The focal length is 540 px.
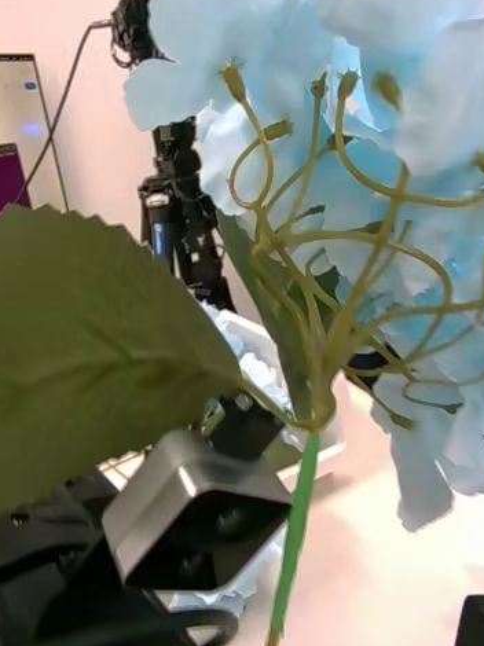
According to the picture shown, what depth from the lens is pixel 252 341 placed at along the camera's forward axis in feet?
2.293

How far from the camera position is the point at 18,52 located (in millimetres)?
1793

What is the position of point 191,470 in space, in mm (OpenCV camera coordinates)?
(-14, 40, 145)

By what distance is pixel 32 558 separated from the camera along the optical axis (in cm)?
17.5

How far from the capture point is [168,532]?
0.143 m

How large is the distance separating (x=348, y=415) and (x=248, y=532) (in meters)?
0.563

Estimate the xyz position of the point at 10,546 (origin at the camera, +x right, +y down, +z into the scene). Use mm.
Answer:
(-79, 77, 177)

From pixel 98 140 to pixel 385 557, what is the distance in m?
1.852

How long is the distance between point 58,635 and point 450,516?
45.7cm

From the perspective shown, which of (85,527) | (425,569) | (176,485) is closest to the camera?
(176,485)

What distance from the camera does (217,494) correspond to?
144mm

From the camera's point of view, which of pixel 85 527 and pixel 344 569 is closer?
pixel 85 527

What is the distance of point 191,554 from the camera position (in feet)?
0.501

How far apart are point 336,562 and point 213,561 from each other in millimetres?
364

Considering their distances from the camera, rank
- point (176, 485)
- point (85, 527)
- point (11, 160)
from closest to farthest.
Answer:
point (176, 485), point (85, 527), point (11, 160)

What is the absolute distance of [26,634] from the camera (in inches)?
5.74

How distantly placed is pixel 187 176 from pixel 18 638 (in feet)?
2.707

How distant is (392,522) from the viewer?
1.695ft

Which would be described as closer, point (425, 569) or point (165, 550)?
point (165, 550)

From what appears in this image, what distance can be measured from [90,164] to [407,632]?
6.255ft

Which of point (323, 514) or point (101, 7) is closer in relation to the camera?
point (323, 514)

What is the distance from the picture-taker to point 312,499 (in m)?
0.560

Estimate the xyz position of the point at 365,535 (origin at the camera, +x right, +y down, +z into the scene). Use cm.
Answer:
(11.5, 19.9, 50.5)
